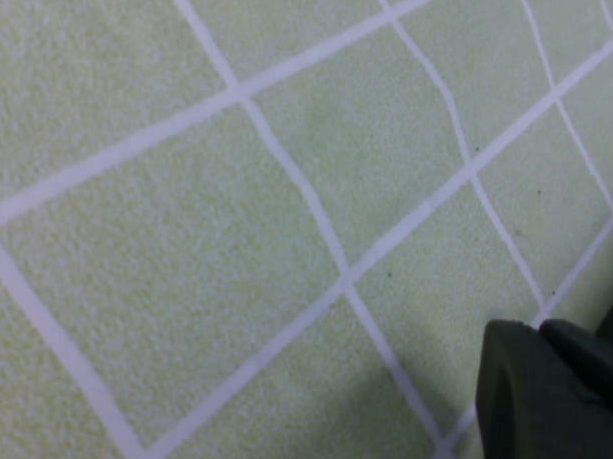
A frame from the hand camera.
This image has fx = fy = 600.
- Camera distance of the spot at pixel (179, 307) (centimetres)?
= 9.1
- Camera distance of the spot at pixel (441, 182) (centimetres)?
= 13.2
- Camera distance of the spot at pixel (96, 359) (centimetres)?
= 8.3
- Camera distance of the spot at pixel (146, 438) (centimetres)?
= 8.5
